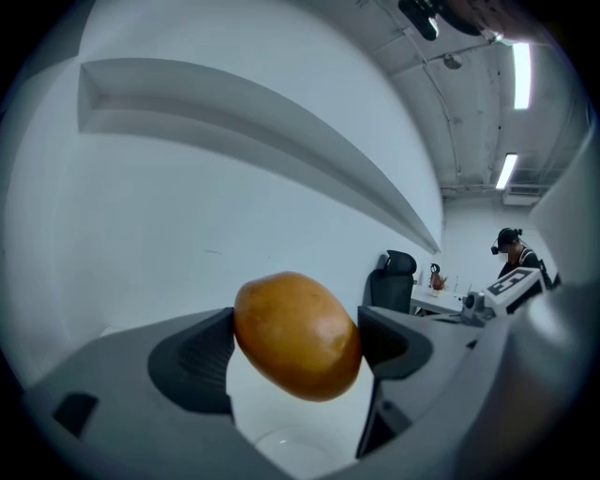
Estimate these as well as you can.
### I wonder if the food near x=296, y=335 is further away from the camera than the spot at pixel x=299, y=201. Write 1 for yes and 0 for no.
0

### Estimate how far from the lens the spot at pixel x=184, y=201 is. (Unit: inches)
The depth of the spot at pixel x=184, y=201 is 12.4 in.

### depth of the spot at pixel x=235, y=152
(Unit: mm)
The estimated depth of the spot at pixel x=235, y=152 from the camera is 376 mm.

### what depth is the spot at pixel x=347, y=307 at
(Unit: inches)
The camera is separated from the spot at pixel x=347, y=307 by 29.1 in.

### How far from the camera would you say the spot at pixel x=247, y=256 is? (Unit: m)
Along the camera's viewing axis, the spot at pixel x=247, y=256 is 0.425 m out.

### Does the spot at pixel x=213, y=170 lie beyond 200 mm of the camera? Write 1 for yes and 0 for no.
1

